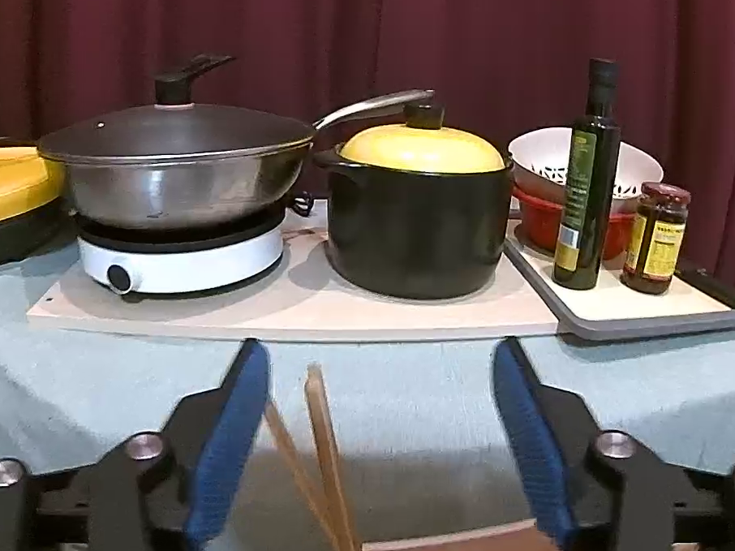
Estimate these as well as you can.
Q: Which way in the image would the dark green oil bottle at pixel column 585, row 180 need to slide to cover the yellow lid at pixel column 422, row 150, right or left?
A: Left
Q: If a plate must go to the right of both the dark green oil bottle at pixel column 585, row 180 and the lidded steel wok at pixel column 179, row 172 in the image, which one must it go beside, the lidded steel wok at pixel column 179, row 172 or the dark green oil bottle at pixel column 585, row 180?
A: The dark green oil bottle
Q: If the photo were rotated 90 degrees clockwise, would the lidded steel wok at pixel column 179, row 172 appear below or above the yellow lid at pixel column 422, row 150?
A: Above
